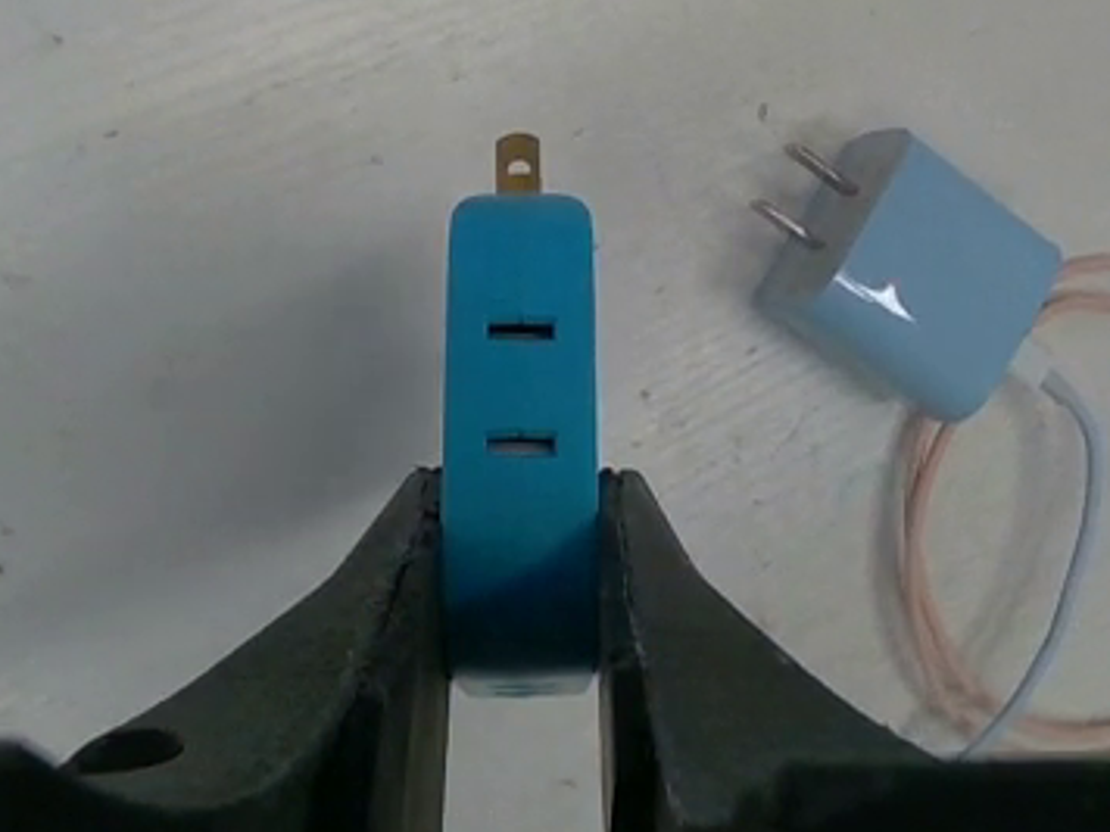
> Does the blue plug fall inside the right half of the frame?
yes
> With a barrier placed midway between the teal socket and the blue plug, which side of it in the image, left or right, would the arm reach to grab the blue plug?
right
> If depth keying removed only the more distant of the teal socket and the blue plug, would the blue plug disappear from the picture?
yes
